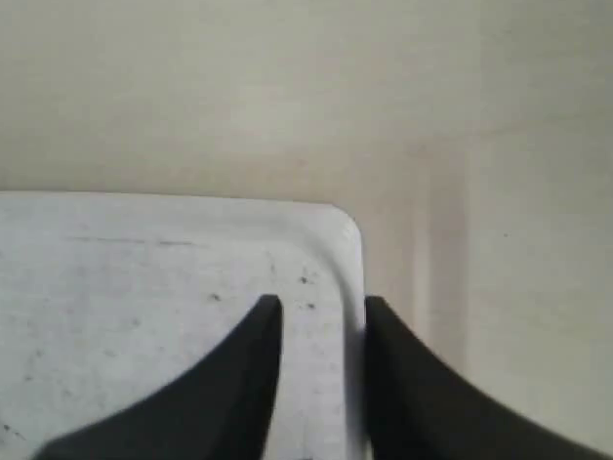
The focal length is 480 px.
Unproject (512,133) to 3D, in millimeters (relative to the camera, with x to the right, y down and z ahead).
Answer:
(72, -34, 167)

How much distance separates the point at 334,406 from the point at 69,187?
0.476 feet

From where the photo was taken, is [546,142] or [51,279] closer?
[546,142]

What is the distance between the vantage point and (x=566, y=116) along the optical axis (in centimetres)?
16.3

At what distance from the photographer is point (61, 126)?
20.2cm

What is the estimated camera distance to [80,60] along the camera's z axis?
0.194m

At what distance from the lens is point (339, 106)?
6.99 inches

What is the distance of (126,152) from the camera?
0.200m

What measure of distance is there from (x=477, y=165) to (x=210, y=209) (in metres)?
0.104

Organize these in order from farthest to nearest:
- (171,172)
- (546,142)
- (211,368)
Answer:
(171,172) → (546,142) → (211,368)

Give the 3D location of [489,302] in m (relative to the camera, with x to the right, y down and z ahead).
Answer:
(0.069, 0.027, 0.183)

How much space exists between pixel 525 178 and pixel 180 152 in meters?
0.132

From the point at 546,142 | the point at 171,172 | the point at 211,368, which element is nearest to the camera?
the point at 211,368

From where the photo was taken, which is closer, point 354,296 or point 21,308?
point 354,296

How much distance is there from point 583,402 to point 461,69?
131 mm

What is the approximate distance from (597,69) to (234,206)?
137 mm

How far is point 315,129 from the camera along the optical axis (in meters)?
0.181

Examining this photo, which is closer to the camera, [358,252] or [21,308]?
[358,252]

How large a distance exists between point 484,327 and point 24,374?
8.22 inches

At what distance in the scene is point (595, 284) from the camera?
0.173 meters

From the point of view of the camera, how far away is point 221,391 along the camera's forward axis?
74 mm

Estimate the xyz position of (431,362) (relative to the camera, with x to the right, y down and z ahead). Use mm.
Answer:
(22, 23, 87)

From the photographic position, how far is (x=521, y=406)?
0.189m
